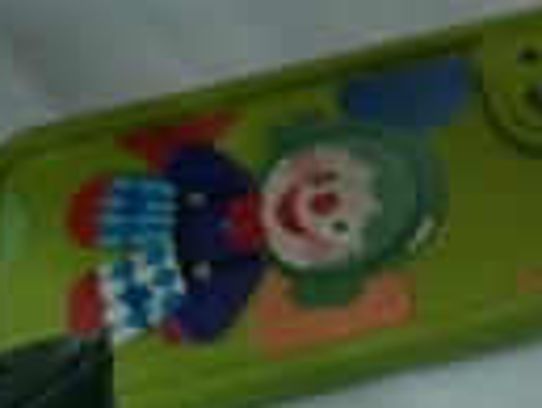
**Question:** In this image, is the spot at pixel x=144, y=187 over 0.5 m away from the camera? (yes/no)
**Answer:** no

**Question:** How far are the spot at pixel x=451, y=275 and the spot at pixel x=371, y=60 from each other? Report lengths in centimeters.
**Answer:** 5.9 cm

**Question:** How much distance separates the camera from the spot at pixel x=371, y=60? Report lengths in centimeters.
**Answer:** 20.4 cm

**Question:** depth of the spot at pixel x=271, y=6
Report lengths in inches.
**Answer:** 9.5 in

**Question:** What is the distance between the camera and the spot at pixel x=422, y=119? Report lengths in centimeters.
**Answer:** 19.2 cm

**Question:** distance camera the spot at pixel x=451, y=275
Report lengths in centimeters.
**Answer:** 16.8 cm

